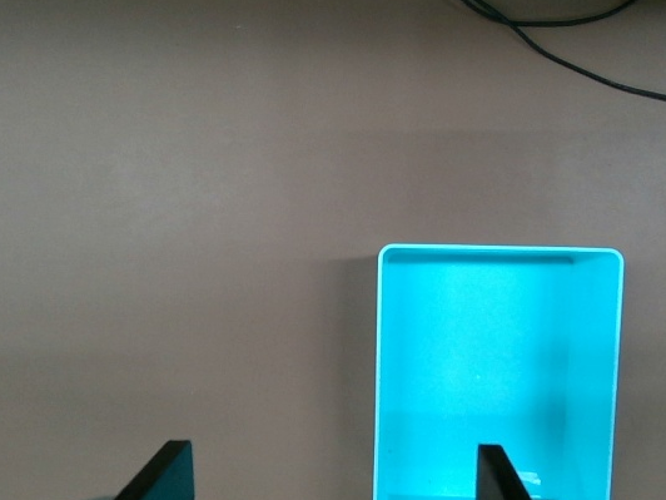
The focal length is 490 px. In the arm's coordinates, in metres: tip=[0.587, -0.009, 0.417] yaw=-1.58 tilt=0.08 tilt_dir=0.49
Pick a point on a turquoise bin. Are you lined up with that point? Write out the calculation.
Turquoise bin: at (497, 337)
Spot straight below the gripper: (373, 311)
Error right in the image ≈ 0.149 m
Error up in the image ≈ -0.034 m
Image right, in the arm's axes = (cos(yaw), sin(yaw)) = (cos(-1.58), sin(-1.58)) = (-0.009, -1.000)
Image up, in the arm's axes = (-sin(yaw), cos(yaw)) = (1.000, -0.009)
Move = error right * image right + error up * image up = 0.149 * (-0.009, -1.000) + (-0.034) * (1.000, -0.009) = (-0.035, -0.149) m
Goal = tip + move = (0.587, -0.009) + (-0.035, -0.149) = (0.552, -0.158) m
Length of the move = sqrt((-0.035)^2 + (-0.149)^2) = 0.153 m
Lined up (within 0.02 m)? 0.153 >= 0.02, so no
